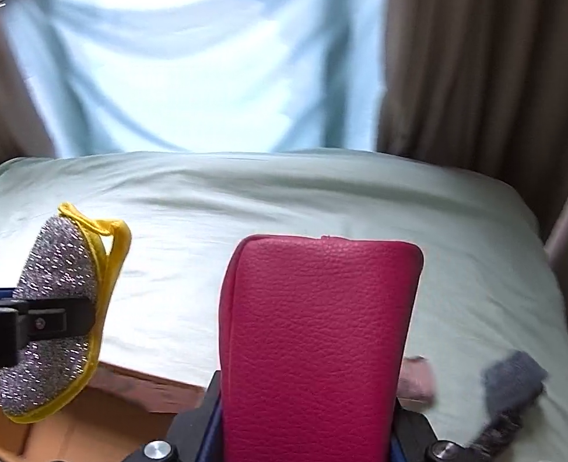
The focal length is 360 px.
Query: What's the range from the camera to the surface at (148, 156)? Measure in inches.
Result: around 32.9 in
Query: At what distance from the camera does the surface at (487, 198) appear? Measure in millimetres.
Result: around 650 mm
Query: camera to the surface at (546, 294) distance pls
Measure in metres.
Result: around 0.493 m
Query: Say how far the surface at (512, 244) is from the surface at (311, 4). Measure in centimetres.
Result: around 71.5 cm
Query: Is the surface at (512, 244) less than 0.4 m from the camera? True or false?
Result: false
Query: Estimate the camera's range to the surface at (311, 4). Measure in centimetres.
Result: around 76.9 cm
